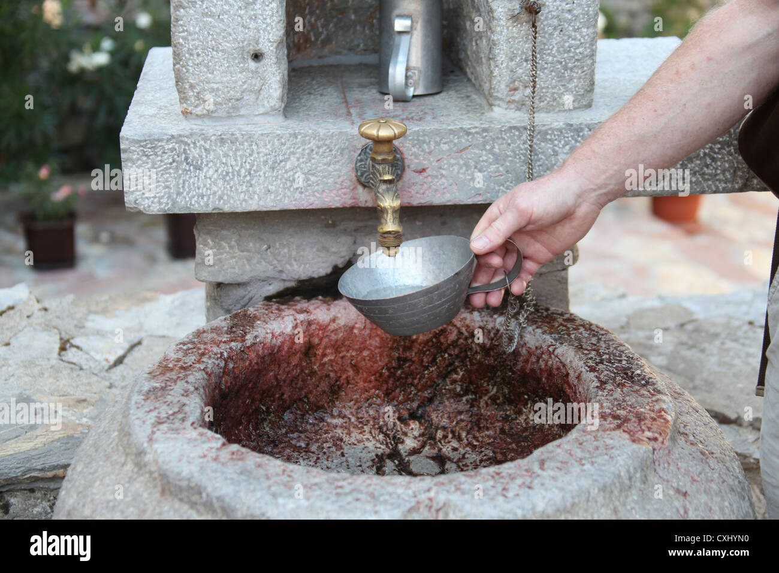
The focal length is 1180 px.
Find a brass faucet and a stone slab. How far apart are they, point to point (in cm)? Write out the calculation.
Brass faucet: pixel (382, 177), depth ≈ 109.2 cm
Stone slab: pixel (330, 140), depth ≈ 114.2 cm
Gap in the image plane ≈ 6.5 cm
Depth gap = 114.2 − 109.2 = 5.0 cm
Straight-line distance = √(gap in the image plane² + depth gap²) = √(6.5² + 5.0²) = 8.2 cm
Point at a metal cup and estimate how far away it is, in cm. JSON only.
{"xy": [417, 285], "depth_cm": 116.3}
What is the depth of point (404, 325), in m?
1.069
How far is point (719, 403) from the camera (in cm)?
142.6
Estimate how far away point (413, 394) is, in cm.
125.7
